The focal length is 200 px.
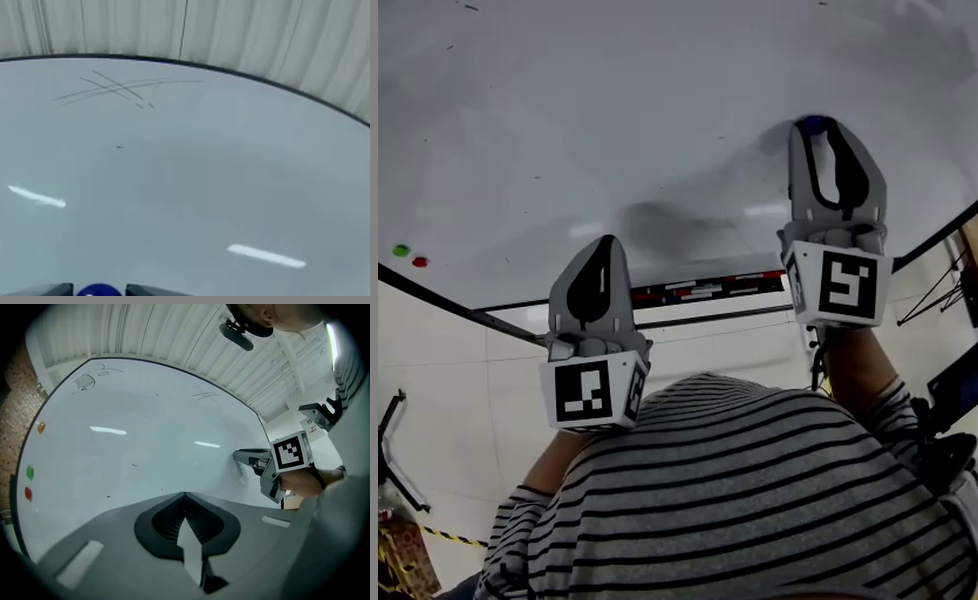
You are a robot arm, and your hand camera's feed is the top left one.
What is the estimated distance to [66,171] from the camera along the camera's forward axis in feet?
0.461

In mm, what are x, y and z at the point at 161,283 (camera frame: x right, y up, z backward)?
(-8, -75, -98)

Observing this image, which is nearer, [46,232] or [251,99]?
[46,232]

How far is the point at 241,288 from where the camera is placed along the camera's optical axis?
0.359 ft

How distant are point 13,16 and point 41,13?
0.268 meters

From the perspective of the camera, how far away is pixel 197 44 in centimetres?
148.3

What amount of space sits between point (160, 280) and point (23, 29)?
196.4 cm

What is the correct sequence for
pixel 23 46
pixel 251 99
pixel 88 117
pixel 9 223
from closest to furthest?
pixel 9 223
pixel 88 117
pixel 251 99
pixel 23 46

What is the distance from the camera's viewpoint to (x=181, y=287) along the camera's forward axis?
10.0cm

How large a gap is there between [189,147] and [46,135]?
5.65 inches

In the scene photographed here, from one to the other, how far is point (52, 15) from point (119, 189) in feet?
5.696

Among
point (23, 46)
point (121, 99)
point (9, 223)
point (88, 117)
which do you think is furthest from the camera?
point (23, 46)

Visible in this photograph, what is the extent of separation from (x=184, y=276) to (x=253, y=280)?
4.5 centimetres

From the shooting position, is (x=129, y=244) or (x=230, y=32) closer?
(x=129, y=244)

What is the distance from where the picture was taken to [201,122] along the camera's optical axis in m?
0.240

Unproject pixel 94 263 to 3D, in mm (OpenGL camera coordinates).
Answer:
(-48, -67, -94)

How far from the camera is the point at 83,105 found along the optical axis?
0.225 metres

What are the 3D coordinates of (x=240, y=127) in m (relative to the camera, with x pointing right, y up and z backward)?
(0.064, 0.024, -0.249)

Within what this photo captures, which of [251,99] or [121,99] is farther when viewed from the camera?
[251,99]

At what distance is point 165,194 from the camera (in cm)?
14.8

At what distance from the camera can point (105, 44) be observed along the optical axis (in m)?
1.401

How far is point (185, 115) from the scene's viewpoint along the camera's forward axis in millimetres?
244

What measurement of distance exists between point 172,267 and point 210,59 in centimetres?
163.8
